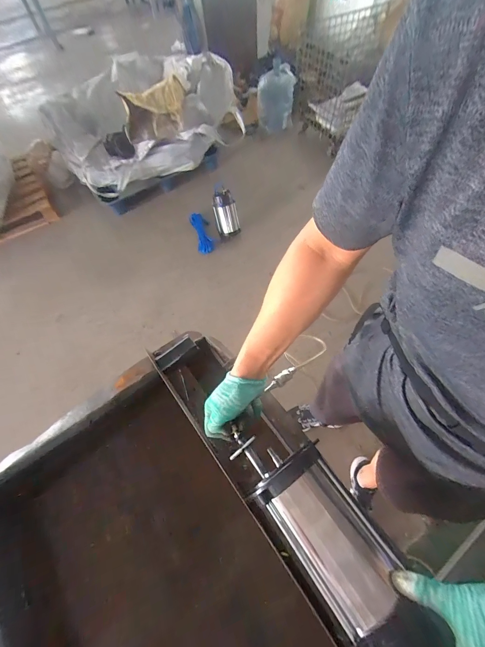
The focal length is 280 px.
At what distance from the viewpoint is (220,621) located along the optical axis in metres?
0.61

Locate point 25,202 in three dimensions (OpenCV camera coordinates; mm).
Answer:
(-1442, -801, 1850)

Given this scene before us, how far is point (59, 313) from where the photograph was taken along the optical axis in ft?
5.09

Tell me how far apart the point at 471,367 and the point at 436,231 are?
0.14 meters

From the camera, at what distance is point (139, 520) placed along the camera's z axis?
0.68 m

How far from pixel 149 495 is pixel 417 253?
2.574 feet

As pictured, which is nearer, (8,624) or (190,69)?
(8,624)

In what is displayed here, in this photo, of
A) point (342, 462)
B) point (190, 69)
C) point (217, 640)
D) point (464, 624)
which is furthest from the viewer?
point (190, 69)

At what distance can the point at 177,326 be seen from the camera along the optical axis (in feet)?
5.04

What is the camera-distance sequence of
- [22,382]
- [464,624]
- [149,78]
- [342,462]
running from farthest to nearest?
[149,78] → [22,382] → [342,462] → [464,624]

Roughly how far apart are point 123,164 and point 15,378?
1385 millimetres

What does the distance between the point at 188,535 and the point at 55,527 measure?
0.974ft

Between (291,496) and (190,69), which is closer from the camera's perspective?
(291,496)

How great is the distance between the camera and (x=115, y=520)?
663 mm

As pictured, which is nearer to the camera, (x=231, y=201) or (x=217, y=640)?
(x=217, y=640)

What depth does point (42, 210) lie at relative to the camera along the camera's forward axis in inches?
74.34

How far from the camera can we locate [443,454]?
35.4 centimetres

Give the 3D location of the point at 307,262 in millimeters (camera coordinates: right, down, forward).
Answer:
(92, -86, 394)

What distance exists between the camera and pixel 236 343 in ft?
5.28

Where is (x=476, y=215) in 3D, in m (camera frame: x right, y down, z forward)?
(0.162, -0.074, 0.192)

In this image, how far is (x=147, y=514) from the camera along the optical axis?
693mm

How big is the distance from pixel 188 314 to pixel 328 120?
1643 mm

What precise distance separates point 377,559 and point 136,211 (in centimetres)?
212.5
